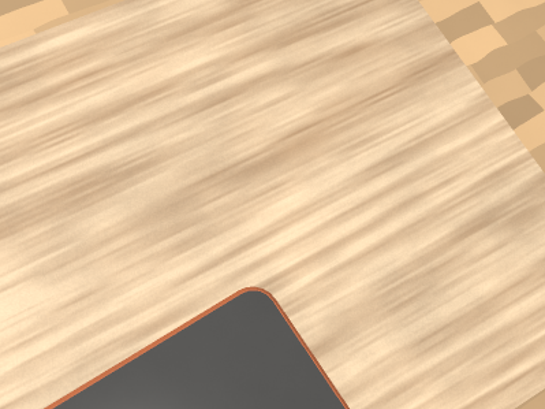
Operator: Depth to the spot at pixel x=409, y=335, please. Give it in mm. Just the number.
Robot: 297
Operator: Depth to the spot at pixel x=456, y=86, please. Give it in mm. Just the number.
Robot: 348
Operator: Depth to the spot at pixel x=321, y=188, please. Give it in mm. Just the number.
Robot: 315
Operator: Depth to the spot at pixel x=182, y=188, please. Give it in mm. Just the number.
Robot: 304
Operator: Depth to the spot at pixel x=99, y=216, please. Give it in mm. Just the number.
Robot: 293
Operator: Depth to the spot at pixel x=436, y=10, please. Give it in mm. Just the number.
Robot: 366
